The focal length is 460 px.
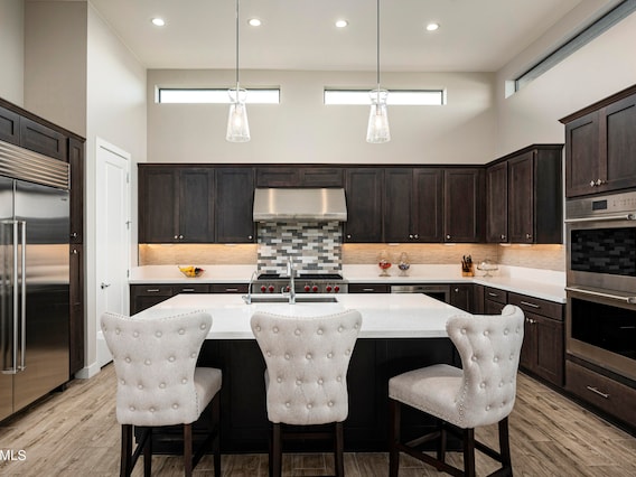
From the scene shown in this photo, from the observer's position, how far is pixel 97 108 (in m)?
4.51

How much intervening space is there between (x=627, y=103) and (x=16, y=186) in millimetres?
4272

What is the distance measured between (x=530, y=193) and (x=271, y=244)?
10.2 ft

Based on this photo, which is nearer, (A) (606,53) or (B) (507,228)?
(A) (606,53)

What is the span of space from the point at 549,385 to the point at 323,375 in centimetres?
303

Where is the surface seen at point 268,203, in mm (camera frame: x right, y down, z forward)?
(-623, -439, 5656)

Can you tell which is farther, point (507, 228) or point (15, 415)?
point (507, 228)

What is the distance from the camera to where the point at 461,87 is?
20.5 feet

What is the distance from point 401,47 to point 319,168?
172 centimetres

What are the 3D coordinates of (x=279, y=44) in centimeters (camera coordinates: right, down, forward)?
(-45, -224, 524)

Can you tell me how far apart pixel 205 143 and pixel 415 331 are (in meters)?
4.52

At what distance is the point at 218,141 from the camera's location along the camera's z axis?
608 centimetres

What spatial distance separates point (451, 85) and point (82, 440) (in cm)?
580

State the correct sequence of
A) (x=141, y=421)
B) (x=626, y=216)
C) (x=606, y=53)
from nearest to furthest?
(x=141, y=421)
(x=626, y=216)
(x=606, y=53)

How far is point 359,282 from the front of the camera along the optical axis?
555 cm

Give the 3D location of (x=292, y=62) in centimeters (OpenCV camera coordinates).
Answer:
(-32, -225, 580)

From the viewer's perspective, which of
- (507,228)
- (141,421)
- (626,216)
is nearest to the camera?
(141,421)

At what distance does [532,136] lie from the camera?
532 centimetres

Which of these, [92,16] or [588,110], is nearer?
[588,110]

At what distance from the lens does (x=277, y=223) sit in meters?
5.99

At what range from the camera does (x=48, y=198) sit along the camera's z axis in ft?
11.9

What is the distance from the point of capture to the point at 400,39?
5179mm

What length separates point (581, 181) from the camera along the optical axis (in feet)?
11.8
